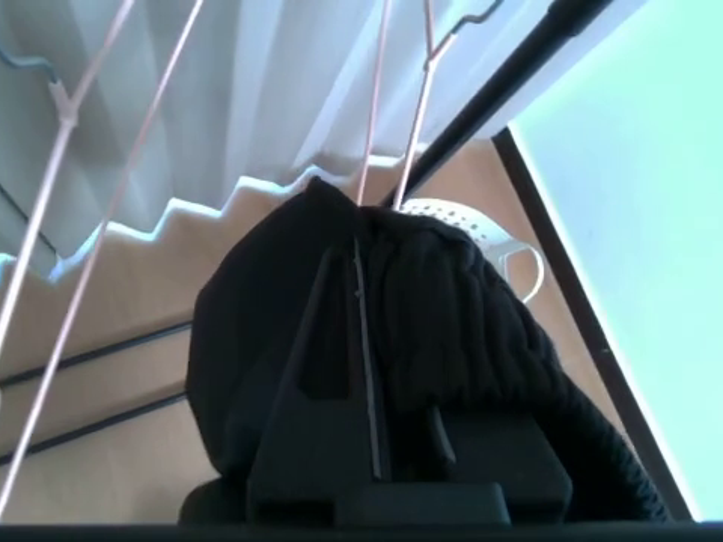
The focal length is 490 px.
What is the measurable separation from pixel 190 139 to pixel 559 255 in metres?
1.216

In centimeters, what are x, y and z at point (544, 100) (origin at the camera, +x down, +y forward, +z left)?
(-52.5, 153.0, -55.8)

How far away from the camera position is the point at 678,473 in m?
1.483

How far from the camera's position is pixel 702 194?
3.941 ft

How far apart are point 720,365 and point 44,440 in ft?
5.421

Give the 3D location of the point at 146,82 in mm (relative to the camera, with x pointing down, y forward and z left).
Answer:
(-318, 809, 362)

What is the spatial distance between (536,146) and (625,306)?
1.854ft

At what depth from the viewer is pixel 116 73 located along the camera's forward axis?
0.738 meters

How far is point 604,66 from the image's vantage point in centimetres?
132.2

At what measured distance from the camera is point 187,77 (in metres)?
0.826

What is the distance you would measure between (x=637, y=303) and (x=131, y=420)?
1400mm

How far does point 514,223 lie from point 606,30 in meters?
0.635

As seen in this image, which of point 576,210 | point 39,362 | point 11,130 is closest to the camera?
point 11,130

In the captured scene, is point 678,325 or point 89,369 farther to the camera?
point 678,325

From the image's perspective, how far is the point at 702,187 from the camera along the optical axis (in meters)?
1.197

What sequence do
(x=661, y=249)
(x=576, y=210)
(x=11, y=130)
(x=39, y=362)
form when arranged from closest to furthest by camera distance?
(x=11, y=130) < (x=39, y=362) < (x=661, y=249) < (x=576, y=210)

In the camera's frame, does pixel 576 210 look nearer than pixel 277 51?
No

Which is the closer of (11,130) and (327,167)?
(11,130)

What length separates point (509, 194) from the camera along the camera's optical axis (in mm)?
1726

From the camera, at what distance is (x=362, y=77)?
42.16 inches

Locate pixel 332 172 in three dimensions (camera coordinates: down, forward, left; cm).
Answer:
(-29.5, 147.2, 9.1)

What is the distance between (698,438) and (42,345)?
68.52 inches

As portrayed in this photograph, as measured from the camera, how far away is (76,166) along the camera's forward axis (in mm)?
953
